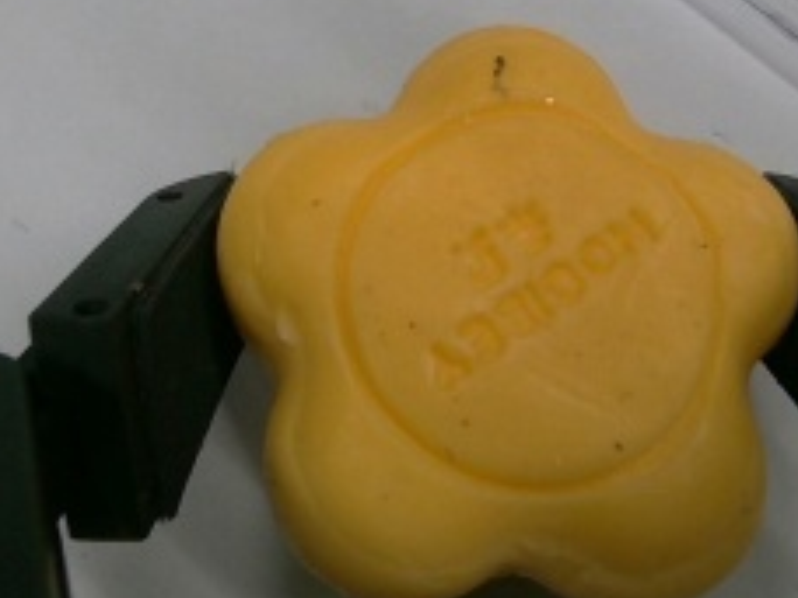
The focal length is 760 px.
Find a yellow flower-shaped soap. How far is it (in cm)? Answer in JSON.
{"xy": [509, 267], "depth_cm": 6.5}
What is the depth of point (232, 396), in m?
0.087
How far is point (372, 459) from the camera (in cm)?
6.1
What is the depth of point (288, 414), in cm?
6.4
